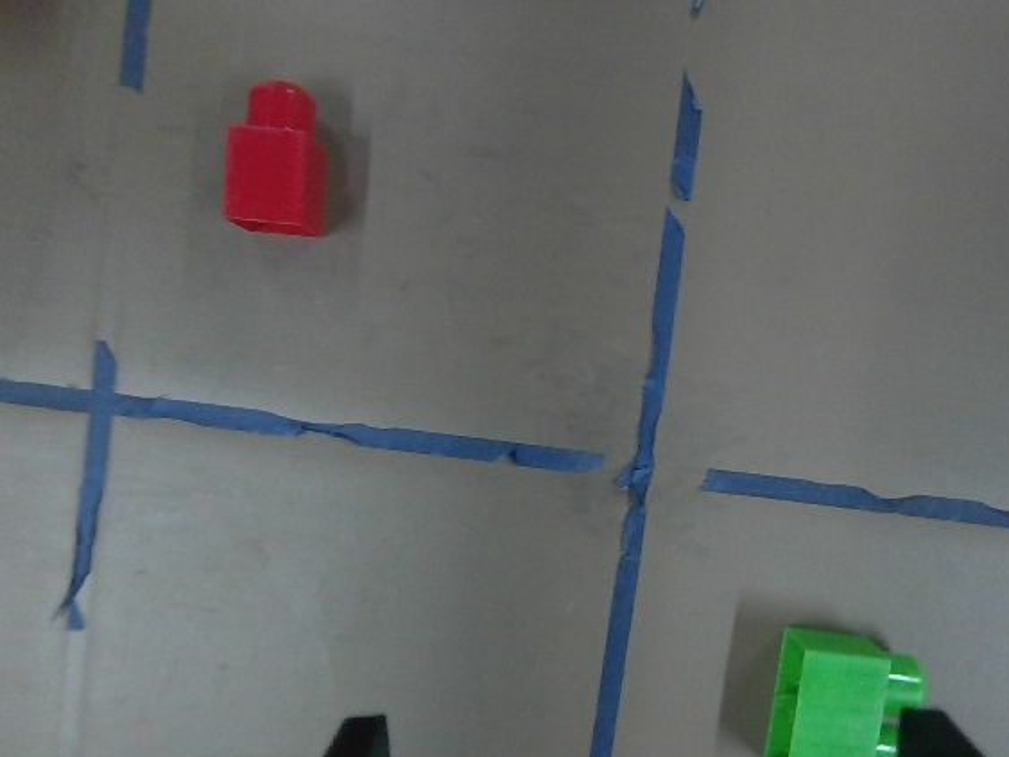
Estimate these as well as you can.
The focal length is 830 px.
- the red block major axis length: 6.0cm
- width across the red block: 3.8cm
